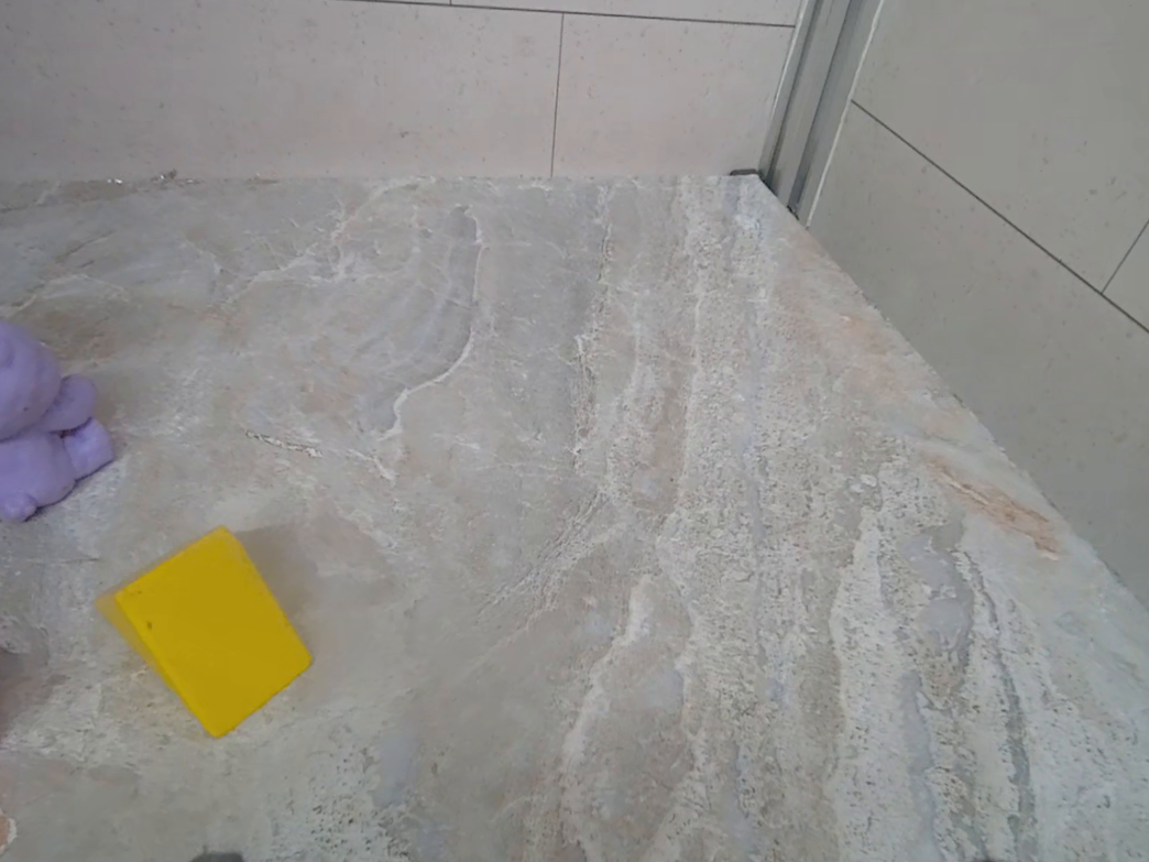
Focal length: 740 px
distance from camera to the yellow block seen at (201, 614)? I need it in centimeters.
It's about 18.7 cm away.

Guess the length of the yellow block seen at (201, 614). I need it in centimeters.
Looks like 4.2 cm.

